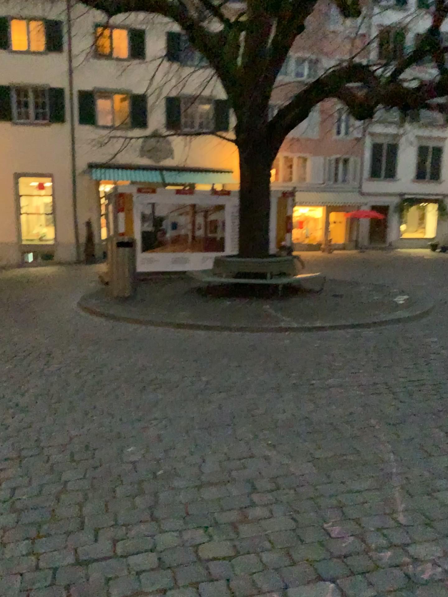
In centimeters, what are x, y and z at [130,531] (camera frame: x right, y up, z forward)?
(-43, -112, 232)

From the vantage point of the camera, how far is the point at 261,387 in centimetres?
448

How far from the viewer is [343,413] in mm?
3826

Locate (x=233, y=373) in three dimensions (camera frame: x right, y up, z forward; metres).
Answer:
(0.10, -0.80, 4.90)

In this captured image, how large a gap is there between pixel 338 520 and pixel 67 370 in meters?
3.19

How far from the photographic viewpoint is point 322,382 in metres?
4.60

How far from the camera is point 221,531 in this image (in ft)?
7.62

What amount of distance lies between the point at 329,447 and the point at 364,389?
130 cm

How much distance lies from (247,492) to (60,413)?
178 cm

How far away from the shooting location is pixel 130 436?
11.1 feet

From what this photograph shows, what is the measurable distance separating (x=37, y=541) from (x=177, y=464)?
932mm

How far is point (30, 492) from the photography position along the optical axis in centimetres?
267

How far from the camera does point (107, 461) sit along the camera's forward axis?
3.01 metres

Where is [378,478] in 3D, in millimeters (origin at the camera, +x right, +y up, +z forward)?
(886, -1064, 2834)

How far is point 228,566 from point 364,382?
2.81 m

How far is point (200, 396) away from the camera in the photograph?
4223 mm

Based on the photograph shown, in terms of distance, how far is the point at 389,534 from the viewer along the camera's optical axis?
7.60 feet
